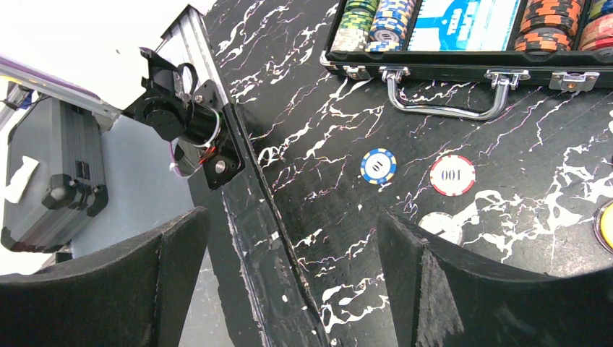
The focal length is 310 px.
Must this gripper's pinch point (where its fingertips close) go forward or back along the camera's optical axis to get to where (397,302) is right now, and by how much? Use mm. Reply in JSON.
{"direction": "back", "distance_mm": 34}

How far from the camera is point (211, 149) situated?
0.486m

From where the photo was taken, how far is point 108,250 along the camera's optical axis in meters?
0.091

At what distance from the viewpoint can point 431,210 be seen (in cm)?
30.3

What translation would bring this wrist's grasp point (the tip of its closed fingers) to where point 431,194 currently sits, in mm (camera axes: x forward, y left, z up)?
(157, -130, 0)

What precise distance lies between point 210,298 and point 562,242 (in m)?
0.395

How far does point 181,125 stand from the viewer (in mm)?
417

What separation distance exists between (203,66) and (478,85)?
0.462m

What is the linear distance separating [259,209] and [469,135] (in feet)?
0.865

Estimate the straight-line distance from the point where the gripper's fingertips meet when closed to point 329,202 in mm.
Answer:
219

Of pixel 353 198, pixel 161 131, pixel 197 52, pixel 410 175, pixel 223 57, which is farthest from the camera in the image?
pixel 197 52

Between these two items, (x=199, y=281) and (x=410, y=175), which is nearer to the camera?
(x=410, y=175)

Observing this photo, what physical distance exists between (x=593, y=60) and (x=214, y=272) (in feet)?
1.486

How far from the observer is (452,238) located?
0.928ft

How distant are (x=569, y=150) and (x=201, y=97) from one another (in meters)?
0.503

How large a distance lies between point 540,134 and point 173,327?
1.021 ft

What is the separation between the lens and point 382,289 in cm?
30.9

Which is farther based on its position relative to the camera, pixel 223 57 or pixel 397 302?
pixel 223 57

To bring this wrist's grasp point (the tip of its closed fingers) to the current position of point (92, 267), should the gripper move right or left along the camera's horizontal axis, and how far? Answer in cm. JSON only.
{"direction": "left", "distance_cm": 4.4}

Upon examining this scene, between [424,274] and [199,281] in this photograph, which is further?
[199,281]

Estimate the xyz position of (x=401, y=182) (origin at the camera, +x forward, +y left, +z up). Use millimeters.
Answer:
(325, -98, -6)

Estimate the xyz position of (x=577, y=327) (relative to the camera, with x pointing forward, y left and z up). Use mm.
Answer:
(43, -38, -21)

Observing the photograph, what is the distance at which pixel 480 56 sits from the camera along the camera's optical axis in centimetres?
27.4

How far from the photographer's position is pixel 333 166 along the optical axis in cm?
37.4

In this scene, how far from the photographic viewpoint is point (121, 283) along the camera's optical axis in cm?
7.9

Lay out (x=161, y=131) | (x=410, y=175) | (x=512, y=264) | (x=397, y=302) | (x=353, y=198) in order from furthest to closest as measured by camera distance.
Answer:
(x=161, y=131) → (x=353, y=198) → (x=410, y=175) → (x=512, y=264) → (x=397, y=302)

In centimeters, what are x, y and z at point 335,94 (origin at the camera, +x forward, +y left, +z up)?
(39.8, -3.6, 10.5)
